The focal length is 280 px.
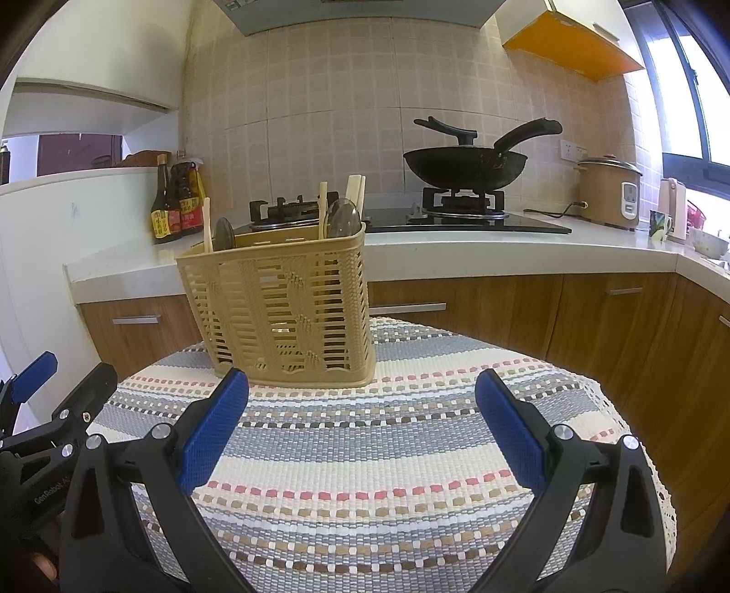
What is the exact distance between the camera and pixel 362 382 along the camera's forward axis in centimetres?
26.6

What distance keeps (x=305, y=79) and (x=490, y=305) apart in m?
0.916

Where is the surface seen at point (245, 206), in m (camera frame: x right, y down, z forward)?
(-0.421, -0.319, 0.899)

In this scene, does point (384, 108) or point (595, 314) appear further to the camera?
point (384, 108)

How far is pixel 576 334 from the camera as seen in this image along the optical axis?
438mm

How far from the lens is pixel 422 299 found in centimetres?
39.6

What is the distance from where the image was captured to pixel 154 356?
43.9 cm

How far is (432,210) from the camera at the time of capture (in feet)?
2.077

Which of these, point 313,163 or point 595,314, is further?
point 313,163

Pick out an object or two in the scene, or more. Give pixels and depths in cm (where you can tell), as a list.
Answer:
- tan slotted utensil basket (282, 310): 23.7 cm
- striped cloth (379, 456): 18.9 cm
- black wok (465, 166): 51.8 cm
- rice cooker (609, 192)

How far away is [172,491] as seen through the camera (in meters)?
0.042

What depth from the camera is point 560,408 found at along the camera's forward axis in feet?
0.649

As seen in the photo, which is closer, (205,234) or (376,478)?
(376,478)

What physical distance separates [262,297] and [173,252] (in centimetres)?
40.9

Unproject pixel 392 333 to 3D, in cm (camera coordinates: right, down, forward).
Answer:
(3.6, 4.6, 34.9)

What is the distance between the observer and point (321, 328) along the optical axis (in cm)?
24.4

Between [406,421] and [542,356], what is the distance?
386 millimetres

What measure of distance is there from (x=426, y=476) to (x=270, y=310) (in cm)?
18.6
